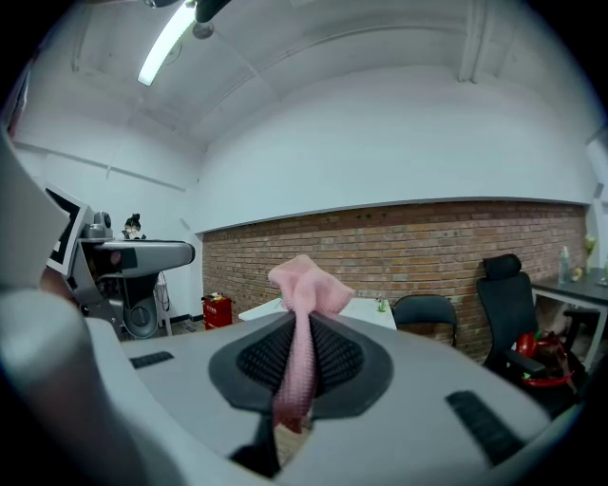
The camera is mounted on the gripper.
Figure out whether the point at [311, 239] or the point at [193, 287] is nearer the camera. Format: JSON
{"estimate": "point at [311, 239]"}
Figure out whether the point at [238, 112] or the point at [322, 210] is nearer the camera. Format: JSON
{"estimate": "point at [322, 210]"}
Not the pixel distance, the real one: how far is the point at [322, 210] from the point at [311, 140] in millimetres? Format: JSON
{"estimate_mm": 676}
how far away is the point at [316, 191] from the camera in this shot
Measure in millimetres. Format: JSON
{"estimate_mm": 1085}
